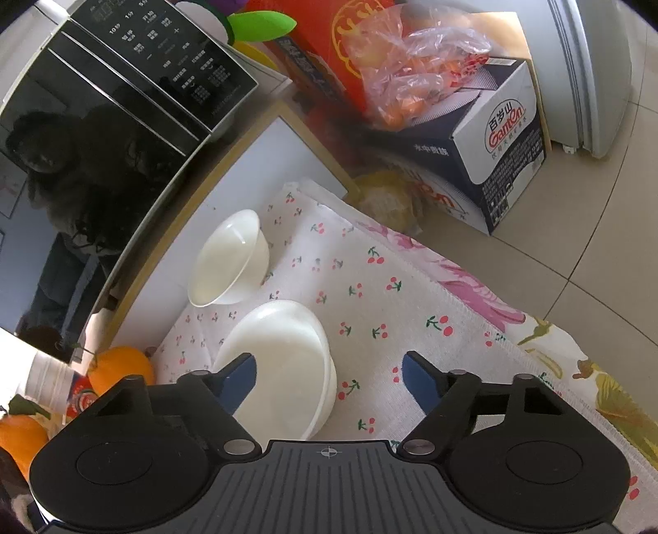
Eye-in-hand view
camera depth of the point at (545, 409) (mm)	67
spatial distance the deeper bowl located at (230, 258) to the point at (357, 386) (mm)	215
depth at the deeper bowl located at (230, 258) (mm)	333
relative depth the point at (519, 70) wrt the point at (357, 386) (mm)	141
the point at (158, 478) distance from lens (mm)	42
range the point at (545, 409) to the point at (125, 265) (mm)	481
depth separation the point at (351, 267) to the point at (125, 265) (mm)	140
